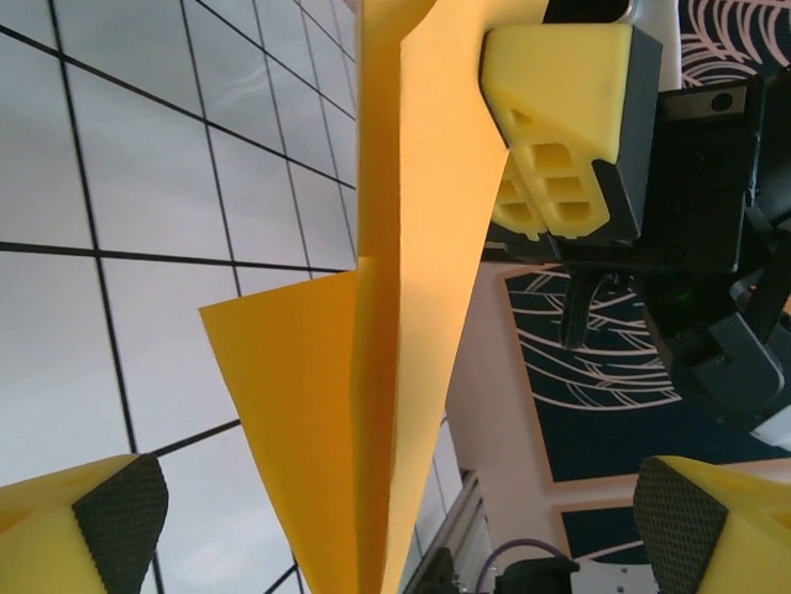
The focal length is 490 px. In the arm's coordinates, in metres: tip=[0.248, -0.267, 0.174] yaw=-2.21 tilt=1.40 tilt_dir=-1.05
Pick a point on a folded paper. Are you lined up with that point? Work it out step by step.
Folded paper: at (408, 371)
Going straight down, the gripper lands at: (376, 481)
Offset right in the picture ~ -0.007 m (as if seen from straight overhead; perspective puts the point's pixel right of the landing spot)
Offset up in the picture ~ 0.019 m
Picture right, in the arm's axes = (cos(yaw), sin(yaw)) = (cos(-2.21), sin(-2.21)) = (-0.597, -0.803)
Picture up, in the arm's axes = (-sin(yaw), cos(yaw)) = (0.803, -0.597)
Move = offset right * picture right + offset up * picture up = -0.007 * (-0.597, -0.803) + 0.019 * (0.803, -0.597) = (0.019, -0.006) m
Goal = tip + move = (0.248, -0.267) + (0.019, -0.006) = (0.267, -0.273) m
Distance to move = sqrt(0.019**2 + (-0.006)**2) = 0.01992 m
Lined up (within 0.02 m)? 0.01992 < 0.02, so yes
